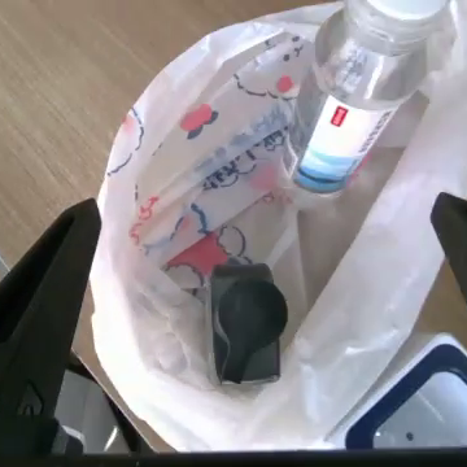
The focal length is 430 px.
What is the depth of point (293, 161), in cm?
28.9
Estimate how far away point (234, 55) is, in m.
0.319
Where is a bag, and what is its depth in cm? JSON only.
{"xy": [196, 208], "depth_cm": 33.1}
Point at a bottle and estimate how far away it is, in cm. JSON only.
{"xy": [369, 71], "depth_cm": 20.3}
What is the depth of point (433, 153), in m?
0.260
